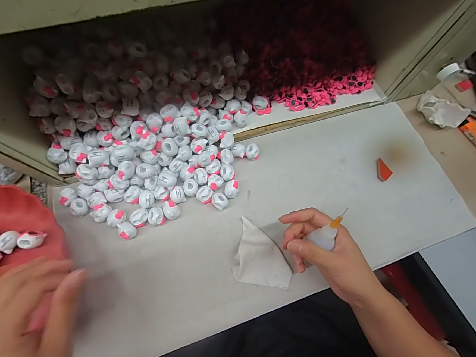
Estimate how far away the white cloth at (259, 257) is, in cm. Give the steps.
Opposite edges: (247, 219), (237, 281)
Real size ≈ 8.5 cm
Size in the image = √((247 - 237)² + (281 - 219)²) = 63 px
Focal length ≈ 210 px
Depth = focal length × real size / size in the image = 210 × 8.5 / 63 = 28.3 cm
